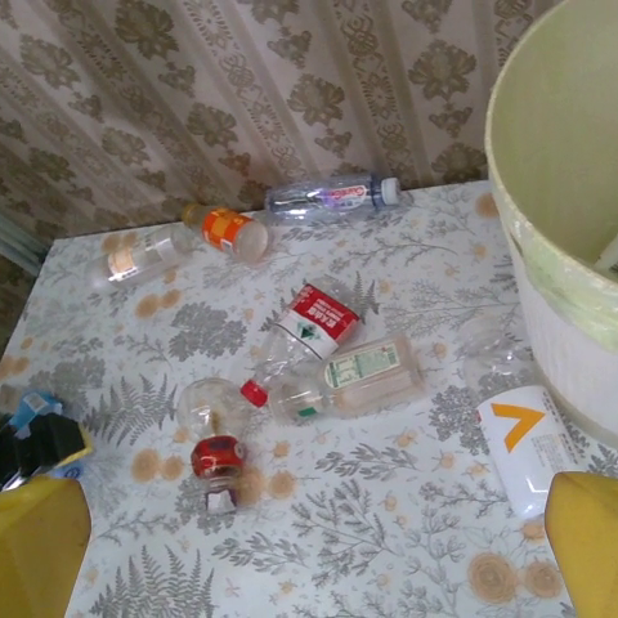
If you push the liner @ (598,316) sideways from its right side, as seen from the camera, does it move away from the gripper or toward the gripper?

Toward the gripper.

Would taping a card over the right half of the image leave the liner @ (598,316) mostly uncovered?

No.

